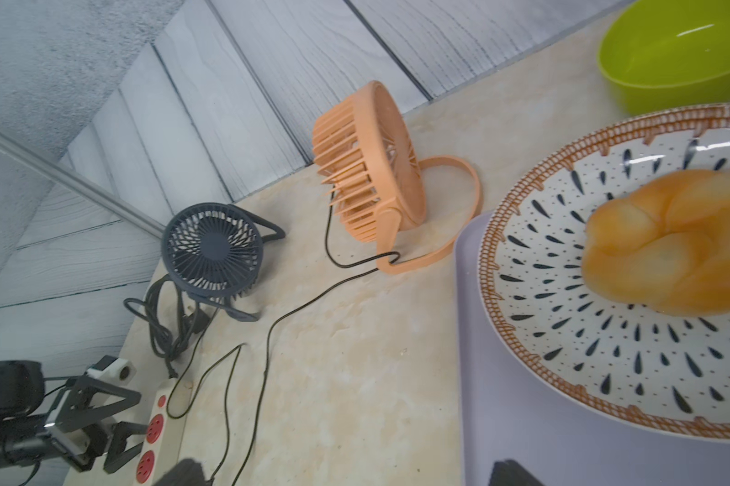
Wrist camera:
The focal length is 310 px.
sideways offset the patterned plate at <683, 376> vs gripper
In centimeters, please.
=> Right by 19.1 cm.
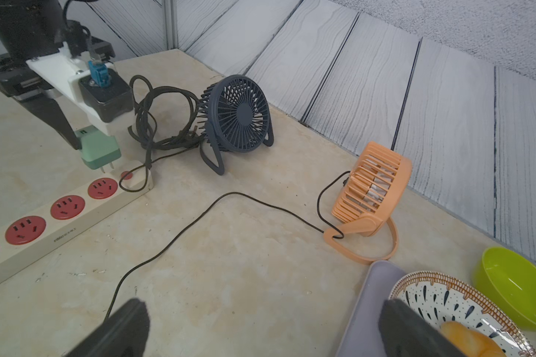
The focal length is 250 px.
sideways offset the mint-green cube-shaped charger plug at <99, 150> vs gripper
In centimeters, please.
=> Left by 21.4 cm.
